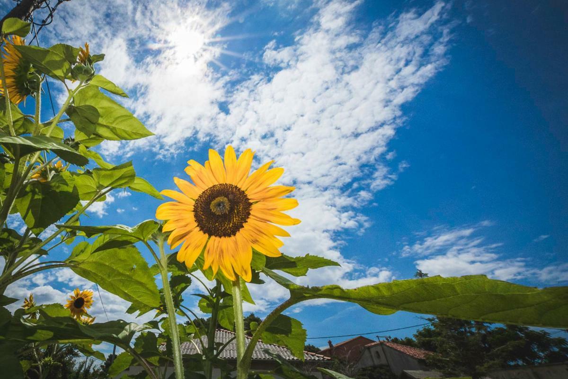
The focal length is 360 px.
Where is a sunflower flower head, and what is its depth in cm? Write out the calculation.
Position in the image: (227, 213)
Edge pixels: (164, 231), (293, 189)
Size in pixels = sqrt((293 - 164)**2 + (231 - 189)**2) = 136 px
Real size ~ 18.4 cm
Depth = focal length * real size / size in pixels = 360 * 18.4 / 136 = 48.7 cm
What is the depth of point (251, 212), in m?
0.483
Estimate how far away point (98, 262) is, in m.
0.557
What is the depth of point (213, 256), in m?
0.473
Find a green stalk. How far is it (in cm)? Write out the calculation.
Position in the image: (261, 329)
Edge pixels: (240, 365), (290, 298)
Size in pixels = sqrt((290 - 240)**2 + (365 - 298)**2) = 84 px
Real size ~ 8.9 cm
Depth = focal length * real size / size in pixels = 360 * 8.9 / 84 = 38.1 cm
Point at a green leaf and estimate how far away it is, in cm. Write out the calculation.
Position in the image: (119, 230)
Edge pixels: (56, 225), (156, 229)
Size in pixels = sqrt((156 - 56)**2 + (229 - 225)**2) = 100 px
Real size ~ 12.7 cm
Depth = focal length * real size / size in pixels = 360 * 12.7 / 100 = 45.7 cm
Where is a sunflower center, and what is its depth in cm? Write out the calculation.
Position in the image: (222, 210)
Edge pixels: (196, 222), (247, 197)
Size in pixels = sqrt((247 - 196)**2 + (222 - 197)**2) = 57 px
Real size ~ 7.9 cm
Depth = focal length * real size / size in pixels = 360 * 7.9 / 57 = 49.9 cm
